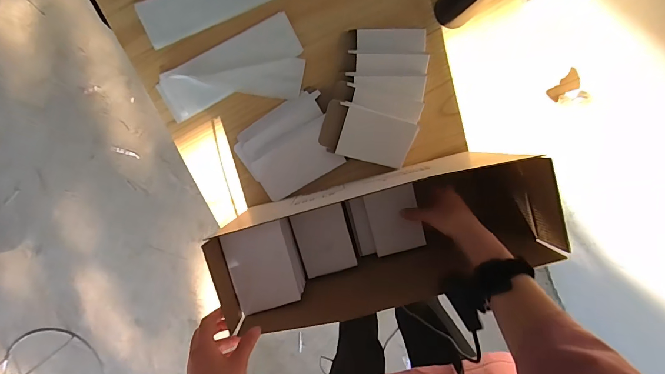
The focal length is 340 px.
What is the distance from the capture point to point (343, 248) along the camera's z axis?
0.57 m

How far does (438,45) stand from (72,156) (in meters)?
1.23

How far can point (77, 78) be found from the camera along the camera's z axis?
1170 mm

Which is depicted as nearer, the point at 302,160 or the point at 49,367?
the point at 302,160

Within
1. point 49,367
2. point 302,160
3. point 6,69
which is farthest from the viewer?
point 49,367

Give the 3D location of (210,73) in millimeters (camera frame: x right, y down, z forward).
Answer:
(-228, -213, 634)

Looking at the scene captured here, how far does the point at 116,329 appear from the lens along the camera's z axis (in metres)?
1.24

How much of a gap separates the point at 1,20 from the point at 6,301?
1000 mm

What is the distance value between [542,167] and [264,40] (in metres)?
0.51

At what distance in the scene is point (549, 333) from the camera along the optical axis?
304 mm

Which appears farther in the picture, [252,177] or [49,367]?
[49,367]

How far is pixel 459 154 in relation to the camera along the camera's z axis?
26.26 inches

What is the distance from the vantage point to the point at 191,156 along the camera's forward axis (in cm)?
65.6

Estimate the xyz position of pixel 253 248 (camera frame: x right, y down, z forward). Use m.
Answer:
(-0.112, 0.087, 0.479)

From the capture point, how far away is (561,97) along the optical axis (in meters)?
0.64

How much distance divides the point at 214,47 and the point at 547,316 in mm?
649

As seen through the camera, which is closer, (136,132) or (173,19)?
(173,19)

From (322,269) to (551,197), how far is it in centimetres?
34.9

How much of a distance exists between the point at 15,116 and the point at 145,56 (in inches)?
36.21

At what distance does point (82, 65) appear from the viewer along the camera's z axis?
1.17m

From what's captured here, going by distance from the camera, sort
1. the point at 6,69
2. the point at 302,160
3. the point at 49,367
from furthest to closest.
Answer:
the point at 49,367
the point at 6,69
the point at 302,160

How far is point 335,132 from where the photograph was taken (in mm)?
585

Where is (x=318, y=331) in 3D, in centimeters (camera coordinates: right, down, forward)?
(-5.5, 55.4, 129.8)
